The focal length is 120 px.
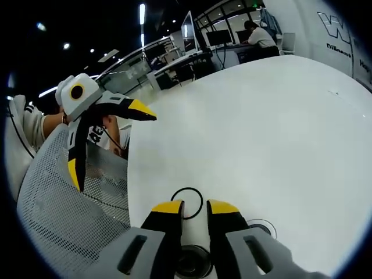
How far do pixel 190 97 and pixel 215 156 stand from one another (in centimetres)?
26.2

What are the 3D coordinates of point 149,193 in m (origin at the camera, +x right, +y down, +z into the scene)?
(-0.065, 0.078, 0.169)

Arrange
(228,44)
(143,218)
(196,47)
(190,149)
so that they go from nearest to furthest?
(143,218) → (190,149) → (196,47) → (228,44)

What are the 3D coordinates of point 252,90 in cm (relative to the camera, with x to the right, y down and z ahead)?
(15.9, -13.8, 27.3)

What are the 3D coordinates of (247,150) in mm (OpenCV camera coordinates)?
(79, 11, 160)

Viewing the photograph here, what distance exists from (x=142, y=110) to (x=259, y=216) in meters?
0.193

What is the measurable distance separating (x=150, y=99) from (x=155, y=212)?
3447 millimetres

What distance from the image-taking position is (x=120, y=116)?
0.580 feet

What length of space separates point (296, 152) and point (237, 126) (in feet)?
0.362

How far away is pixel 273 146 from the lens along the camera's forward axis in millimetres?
147

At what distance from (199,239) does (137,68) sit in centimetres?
565.4

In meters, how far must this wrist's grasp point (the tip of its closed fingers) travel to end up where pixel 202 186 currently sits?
0.026

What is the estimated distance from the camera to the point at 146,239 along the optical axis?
0.050 m

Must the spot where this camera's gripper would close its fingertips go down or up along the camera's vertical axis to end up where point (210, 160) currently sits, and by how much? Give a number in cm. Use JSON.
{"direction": "up", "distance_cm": 3.6}

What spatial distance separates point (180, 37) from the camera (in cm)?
366.0

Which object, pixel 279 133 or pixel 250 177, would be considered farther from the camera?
pixel 279 133

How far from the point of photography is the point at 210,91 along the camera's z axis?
351 mm

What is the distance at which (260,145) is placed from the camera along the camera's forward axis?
0.519ft

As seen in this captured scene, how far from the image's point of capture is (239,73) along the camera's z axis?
0.402 metres

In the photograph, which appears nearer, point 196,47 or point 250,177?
point 250,177

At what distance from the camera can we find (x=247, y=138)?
0.176m

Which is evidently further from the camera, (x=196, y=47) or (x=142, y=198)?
(x=196, y=47)

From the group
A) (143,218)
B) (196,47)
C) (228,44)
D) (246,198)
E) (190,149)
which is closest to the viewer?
(246,198)

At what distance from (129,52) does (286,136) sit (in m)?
5.836

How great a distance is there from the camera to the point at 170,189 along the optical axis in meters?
0.163

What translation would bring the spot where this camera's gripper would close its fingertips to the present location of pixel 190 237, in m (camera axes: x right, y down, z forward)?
(-0.005, 0.042, -0.019)

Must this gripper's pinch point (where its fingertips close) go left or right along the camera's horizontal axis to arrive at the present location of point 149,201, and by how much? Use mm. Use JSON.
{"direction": "left", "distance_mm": 66}
